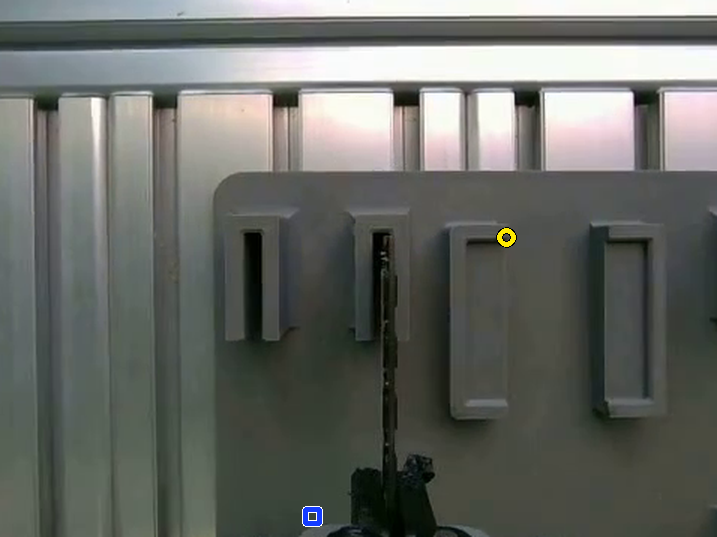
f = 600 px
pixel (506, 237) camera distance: 7.0 in.
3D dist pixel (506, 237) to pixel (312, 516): 4.2 in.
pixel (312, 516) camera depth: 7.6 in.
